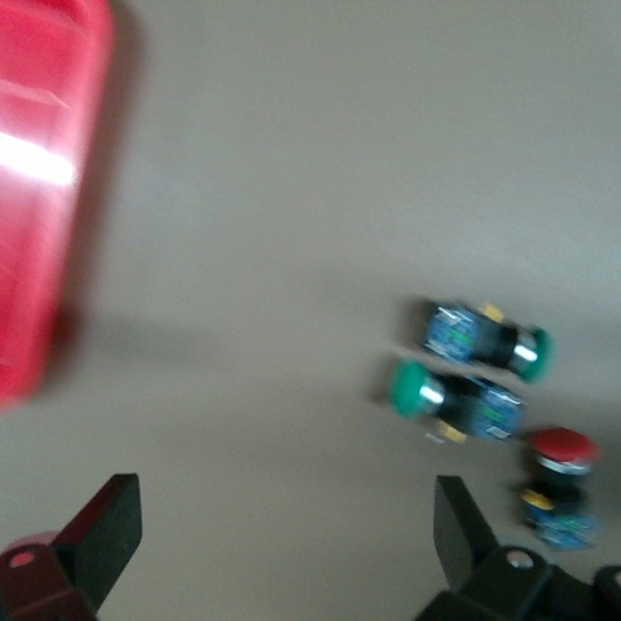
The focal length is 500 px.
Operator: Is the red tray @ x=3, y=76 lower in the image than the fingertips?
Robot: no
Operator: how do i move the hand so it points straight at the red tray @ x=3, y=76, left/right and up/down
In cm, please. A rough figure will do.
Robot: 18 centimeters to the left, 19 centimeters up
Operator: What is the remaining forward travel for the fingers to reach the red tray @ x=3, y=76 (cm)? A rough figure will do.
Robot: 15 centimeters
